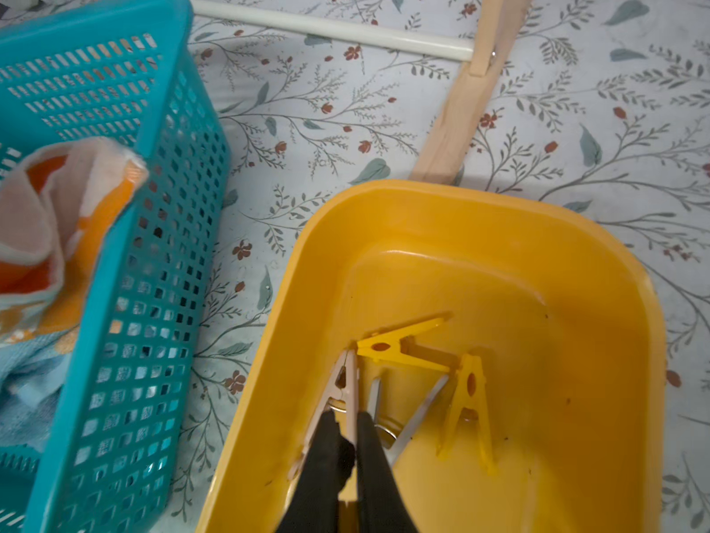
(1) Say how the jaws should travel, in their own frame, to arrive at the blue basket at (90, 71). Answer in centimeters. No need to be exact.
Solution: Left by 21 centimeters, up by 11 centimeters and forward by 21 centimeters.
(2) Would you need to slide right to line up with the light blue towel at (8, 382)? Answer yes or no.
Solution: No.
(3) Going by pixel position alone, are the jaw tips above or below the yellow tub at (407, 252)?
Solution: Below.
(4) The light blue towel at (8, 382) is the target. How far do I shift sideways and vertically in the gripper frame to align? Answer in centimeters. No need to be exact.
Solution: Left by 20 centimeters and down by 5 centimeters.
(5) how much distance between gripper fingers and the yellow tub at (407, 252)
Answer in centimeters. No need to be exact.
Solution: ~13 centimeters.
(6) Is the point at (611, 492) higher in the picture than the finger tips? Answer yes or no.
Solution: No.
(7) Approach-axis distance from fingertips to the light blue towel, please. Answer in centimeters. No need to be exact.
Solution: ~6 centimeters.
